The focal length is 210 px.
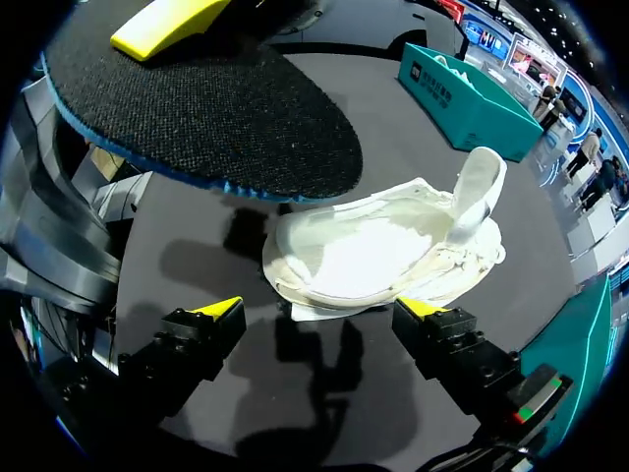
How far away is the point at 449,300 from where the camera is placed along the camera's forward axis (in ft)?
0.631

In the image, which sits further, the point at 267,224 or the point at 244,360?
the point at 267,224

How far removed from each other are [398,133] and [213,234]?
1.209 ft

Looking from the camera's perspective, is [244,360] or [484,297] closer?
[244,360]

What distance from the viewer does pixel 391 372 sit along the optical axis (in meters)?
0.175

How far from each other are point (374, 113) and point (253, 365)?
483 millimetres

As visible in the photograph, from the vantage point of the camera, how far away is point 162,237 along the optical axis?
9.55 inches

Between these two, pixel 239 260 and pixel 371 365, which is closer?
pixel 371 365

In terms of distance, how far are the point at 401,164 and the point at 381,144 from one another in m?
0.055

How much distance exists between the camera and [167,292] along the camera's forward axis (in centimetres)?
20.7

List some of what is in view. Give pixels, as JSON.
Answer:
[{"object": "insole", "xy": [217, 109]}]

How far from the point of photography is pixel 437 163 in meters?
0.323

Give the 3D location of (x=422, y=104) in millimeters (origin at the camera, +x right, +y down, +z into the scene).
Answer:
(270, -319, 429)

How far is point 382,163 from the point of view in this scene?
313 millimetres

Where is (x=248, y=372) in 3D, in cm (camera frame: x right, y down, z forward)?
(-7.5, 15.5, 17.3)

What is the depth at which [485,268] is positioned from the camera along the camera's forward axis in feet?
0.575

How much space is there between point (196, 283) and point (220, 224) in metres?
0.085

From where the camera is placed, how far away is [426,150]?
1.109 ft
